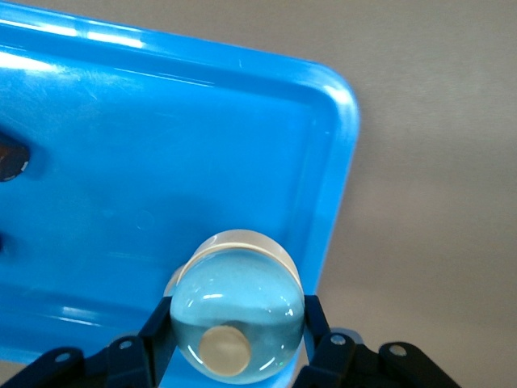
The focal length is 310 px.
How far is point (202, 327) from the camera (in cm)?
12.0
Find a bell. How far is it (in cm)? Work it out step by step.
Position in the image: (238, 315)
Opposite edges: (171, 320), (303, 294)
Size in pixels = √((303 - 171)² + (320 - 294)²) = 135 px
True size ≈ 5.6 cm
Distance = focal length × true size / size in pixels = 310 × 5.6 / 135 = 12.9 cm
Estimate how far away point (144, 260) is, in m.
0.255
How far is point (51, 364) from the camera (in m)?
0.100
